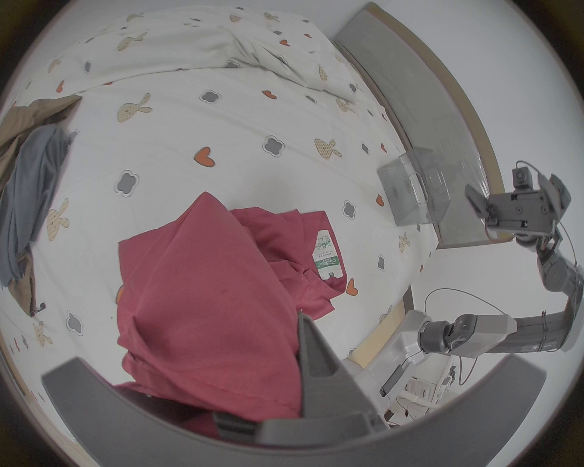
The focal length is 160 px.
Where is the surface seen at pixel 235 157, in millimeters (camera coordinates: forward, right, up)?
(268, -104, 142)

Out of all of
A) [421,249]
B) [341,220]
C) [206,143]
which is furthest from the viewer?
[421,249]

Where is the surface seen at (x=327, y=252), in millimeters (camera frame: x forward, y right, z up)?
(291, 66, -34)

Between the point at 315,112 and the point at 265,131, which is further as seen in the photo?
the point at 315,112

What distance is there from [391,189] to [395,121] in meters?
0.53

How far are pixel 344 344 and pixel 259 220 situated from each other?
13.96 inches

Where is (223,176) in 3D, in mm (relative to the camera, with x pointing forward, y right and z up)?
(255, -120, 101)

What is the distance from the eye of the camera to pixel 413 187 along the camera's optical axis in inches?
15.32

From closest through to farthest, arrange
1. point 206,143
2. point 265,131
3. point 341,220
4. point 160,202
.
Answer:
point 160,202
point 206,143
point 265,131
point 341,220

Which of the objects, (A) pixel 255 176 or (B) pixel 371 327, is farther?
(B) pixel 371 327

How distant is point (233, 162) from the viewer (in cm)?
26.5

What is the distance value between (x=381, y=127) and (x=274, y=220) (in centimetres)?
69.1

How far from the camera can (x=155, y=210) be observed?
0.655ft

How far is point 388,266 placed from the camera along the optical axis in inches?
17.09

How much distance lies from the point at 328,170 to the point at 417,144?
0.67m

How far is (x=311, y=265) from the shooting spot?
0.29m

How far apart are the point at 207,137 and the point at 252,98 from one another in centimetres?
16.0

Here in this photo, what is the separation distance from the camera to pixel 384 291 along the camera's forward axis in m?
0.41

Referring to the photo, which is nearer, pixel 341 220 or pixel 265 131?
pixel 265 131

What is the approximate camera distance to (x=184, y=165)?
0.23 m

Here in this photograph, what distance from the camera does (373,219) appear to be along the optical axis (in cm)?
41.9

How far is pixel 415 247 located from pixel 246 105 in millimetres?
733

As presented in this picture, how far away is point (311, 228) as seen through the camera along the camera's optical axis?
28.3cm
